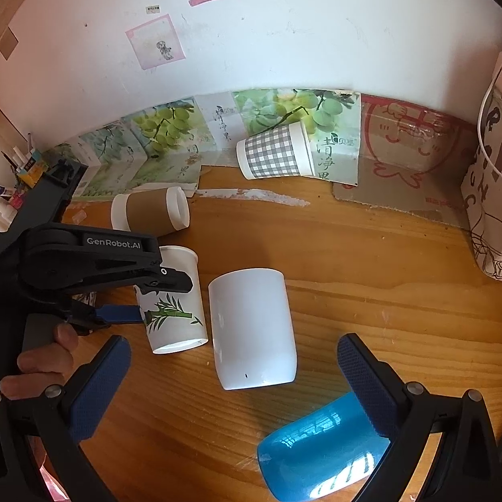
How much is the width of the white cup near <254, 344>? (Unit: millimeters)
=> Close to 61 mm.
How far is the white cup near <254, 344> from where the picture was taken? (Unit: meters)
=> 0.164 m.
